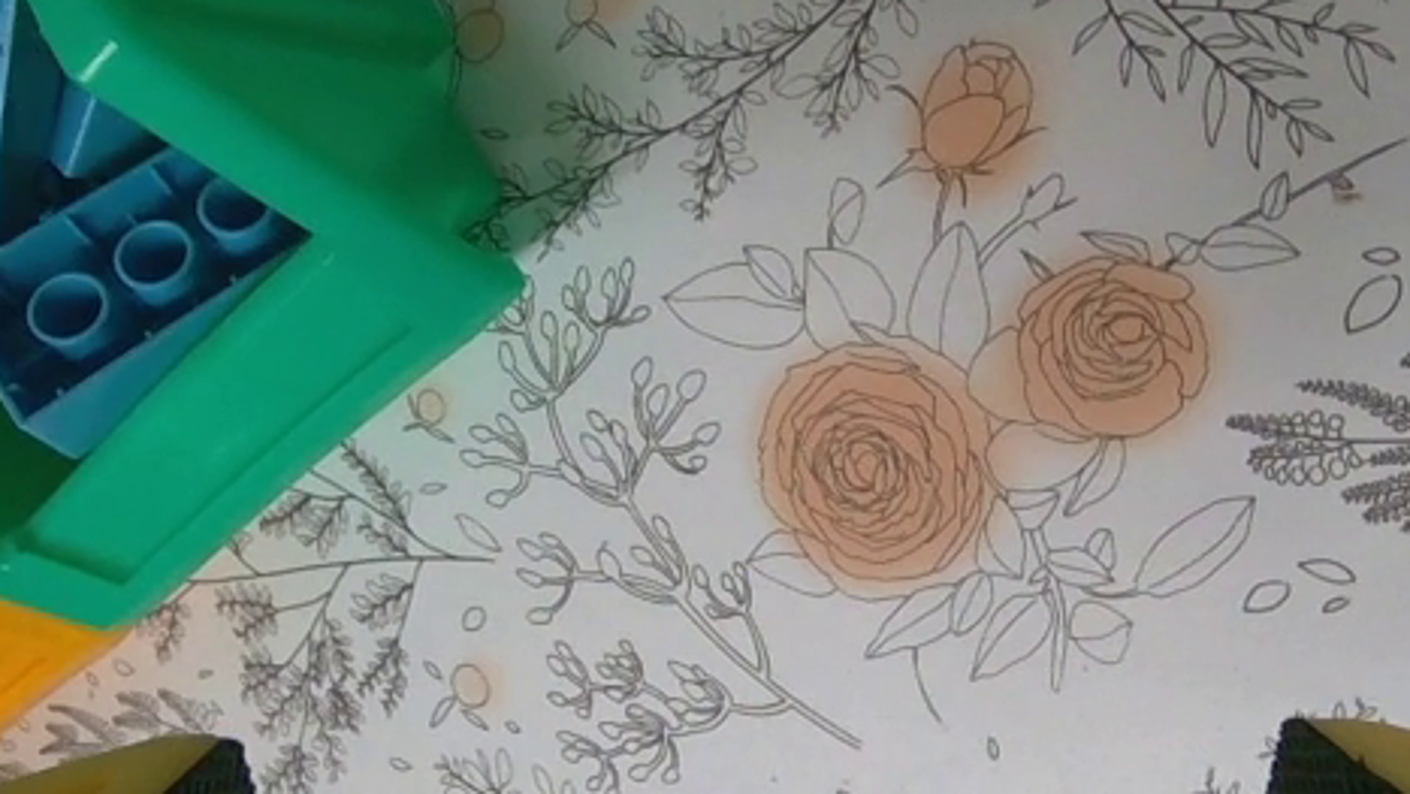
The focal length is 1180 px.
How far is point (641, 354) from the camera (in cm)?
20.3
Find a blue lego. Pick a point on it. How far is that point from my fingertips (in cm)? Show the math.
Where the fingertips would meet: at (763, 783), depth: about 9.3 cm
Blue lego: at (98, 297), depth: about 19.9 cm
Forward = object depth - fingertip depth = 19.9 - 9.3 = 10.6 cm
Right of the fingertips: about -11.2 cm
Down from the fingertips: about -4.2 cm
Straight-line distance = sqrt(forward^2 + right^2 + down^2) = sqrt(10.6^2 + (-11.2)^2 + (-4.2)^2) = 16.0 cm
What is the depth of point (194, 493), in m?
0.204
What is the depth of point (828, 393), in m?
0.188
